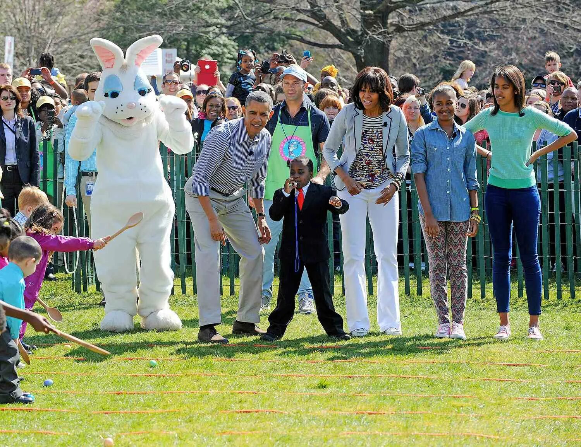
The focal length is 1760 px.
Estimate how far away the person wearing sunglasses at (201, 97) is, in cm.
2532.8
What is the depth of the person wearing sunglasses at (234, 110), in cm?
2043.7
